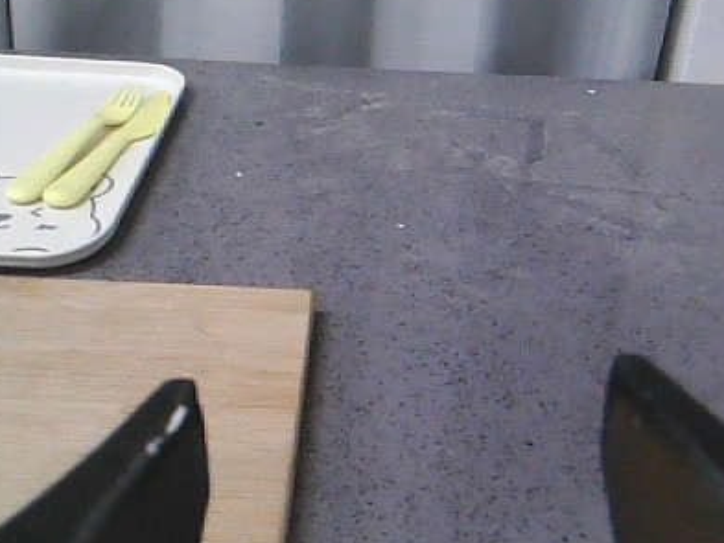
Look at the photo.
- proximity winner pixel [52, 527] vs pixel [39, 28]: Pixel [52, 527]
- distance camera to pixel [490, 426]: 16.2 inches
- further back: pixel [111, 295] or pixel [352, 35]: Pixel [352, 35]
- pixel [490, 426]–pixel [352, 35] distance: 17.4 inches
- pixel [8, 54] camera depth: 28.5 inches
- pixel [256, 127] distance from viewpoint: 25.4 inches
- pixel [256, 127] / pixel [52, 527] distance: 22.8 inches
